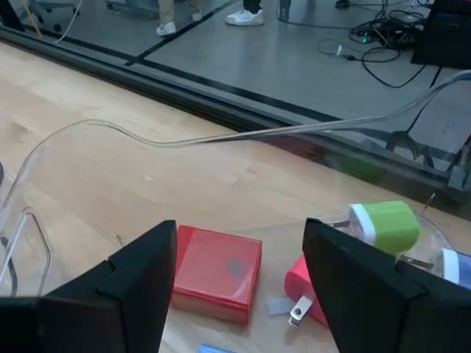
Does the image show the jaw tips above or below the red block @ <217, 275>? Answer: Above.
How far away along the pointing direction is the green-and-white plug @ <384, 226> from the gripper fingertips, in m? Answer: Approximately 0.068 m.
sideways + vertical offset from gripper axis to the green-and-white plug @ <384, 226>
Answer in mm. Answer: 92 mm to the right / 35 mm down.
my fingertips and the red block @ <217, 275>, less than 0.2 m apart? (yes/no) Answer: Yes.
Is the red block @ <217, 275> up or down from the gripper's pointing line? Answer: Down.
